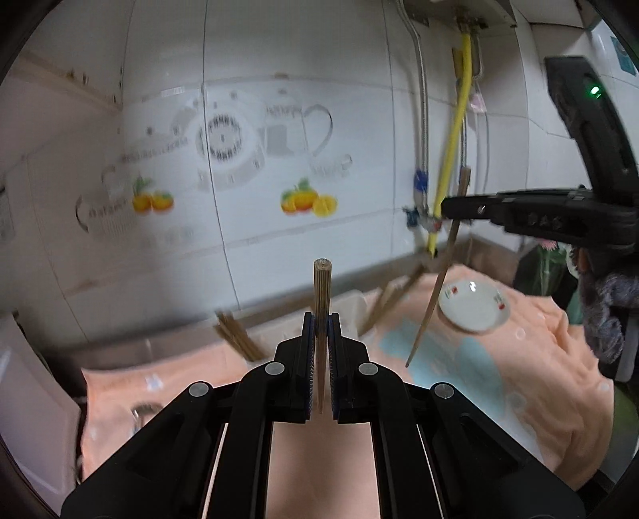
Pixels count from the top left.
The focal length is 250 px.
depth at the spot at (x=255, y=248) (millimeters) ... 382
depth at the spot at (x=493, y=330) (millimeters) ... 428
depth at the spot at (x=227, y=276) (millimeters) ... 377
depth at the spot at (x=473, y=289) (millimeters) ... 537
